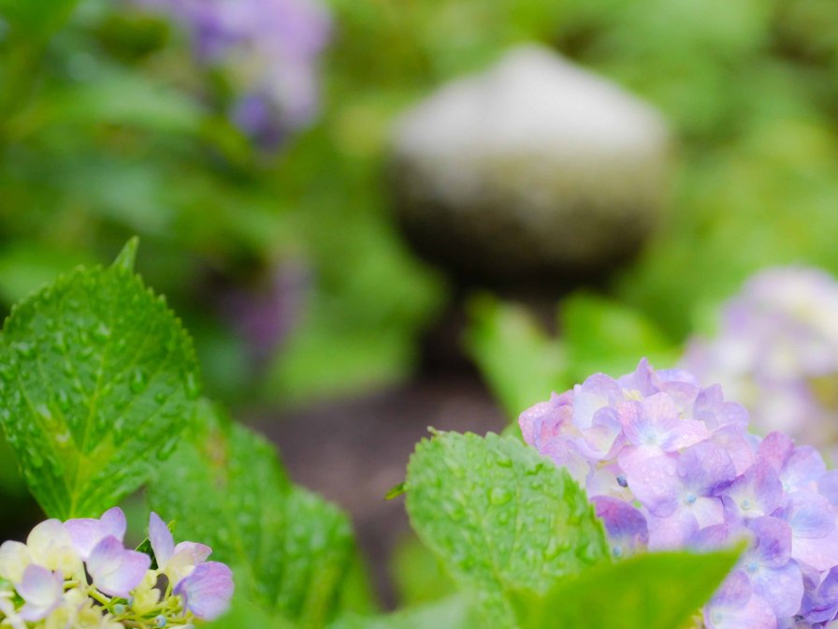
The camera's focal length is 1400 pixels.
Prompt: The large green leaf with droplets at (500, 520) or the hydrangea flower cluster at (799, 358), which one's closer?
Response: Closer: the large green leaf with droplets

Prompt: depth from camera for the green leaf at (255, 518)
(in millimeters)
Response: I'd estimate 558mm.

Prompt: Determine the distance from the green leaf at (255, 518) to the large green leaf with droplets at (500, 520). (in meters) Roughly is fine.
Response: I'd say 0.13m.

